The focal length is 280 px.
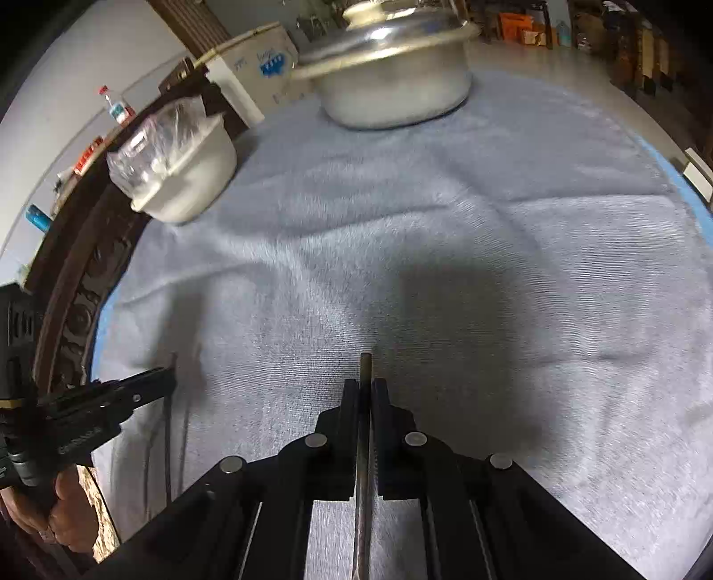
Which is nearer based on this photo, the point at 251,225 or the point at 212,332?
the point at 212,332

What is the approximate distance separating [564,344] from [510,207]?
95 mm

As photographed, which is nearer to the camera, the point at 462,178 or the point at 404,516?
the point at 404,516

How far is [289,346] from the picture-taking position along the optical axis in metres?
0.168

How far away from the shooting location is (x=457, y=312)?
13.9 cm

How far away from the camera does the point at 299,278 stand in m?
0.187

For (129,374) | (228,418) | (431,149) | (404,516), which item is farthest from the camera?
(129,374)

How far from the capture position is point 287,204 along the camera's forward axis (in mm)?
231

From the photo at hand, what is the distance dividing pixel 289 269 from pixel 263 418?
106 millimetres

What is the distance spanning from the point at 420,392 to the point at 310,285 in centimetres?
10.0

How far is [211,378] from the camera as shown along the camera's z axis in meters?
0.183

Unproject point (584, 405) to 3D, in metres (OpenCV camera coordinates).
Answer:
(0.110, 0.045, 0.096)

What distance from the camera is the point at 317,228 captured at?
20.1 centimetres

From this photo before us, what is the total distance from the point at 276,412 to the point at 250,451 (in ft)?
0.110

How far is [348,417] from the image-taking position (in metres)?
0.090

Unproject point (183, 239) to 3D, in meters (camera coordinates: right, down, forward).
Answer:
(-0.233, -0.098, 0.294)

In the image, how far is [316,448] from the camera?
0.075 meters

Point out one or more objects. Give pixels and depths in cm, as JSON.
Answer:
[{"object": "thin round rod-like utensil", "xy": [366, 364], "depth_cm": 13.2}]
